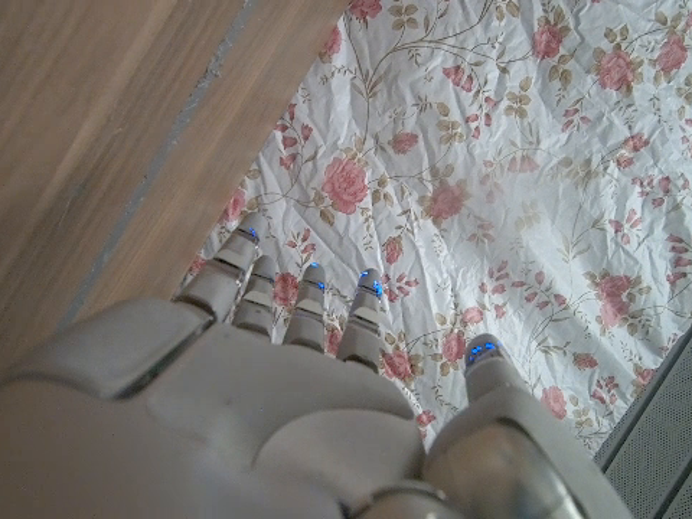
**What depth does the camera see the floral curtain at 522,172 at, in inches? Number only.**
22.4

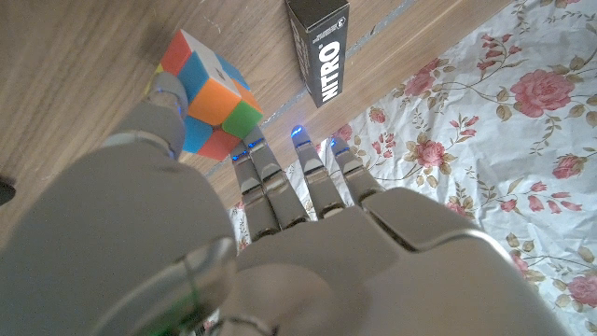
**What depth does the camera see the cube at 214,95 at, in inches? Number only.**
4.7

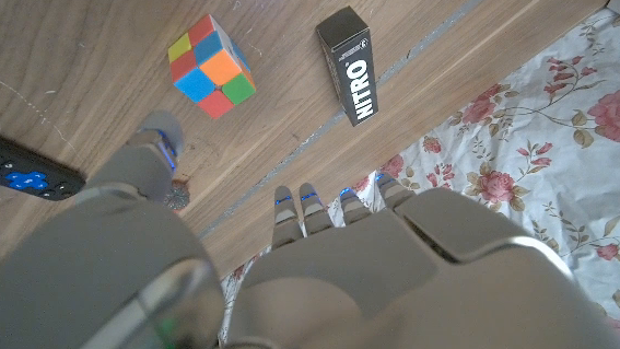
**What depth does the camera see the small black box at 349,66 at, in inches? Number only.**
10.1

